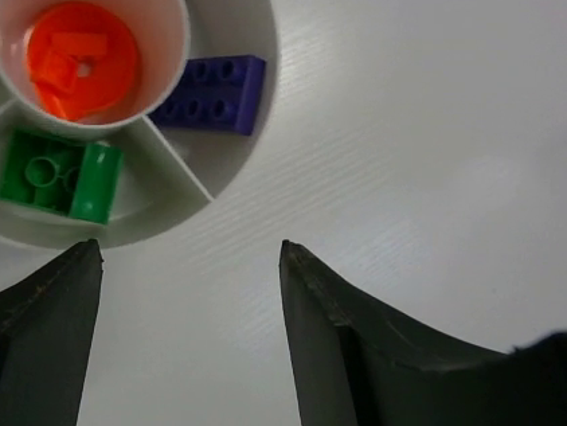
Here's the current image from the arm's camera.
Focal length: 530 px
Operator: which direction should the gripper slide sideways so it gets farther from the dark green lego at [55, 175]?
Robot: right
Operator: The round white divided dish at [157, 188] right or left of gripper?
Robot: left
